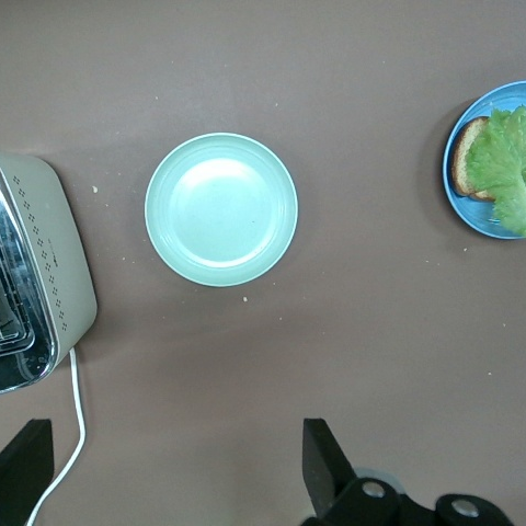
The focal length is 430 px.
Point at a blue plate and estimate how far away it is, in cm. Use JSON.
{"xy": [220, 205], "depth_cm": 56.5}
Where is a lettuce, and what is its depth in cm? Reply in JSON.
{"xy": [507, 158], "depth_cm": 50.8}
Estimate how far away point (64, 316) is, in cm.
45.4
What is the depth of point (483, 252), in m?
0.585
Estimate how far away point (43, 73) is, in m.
0.541
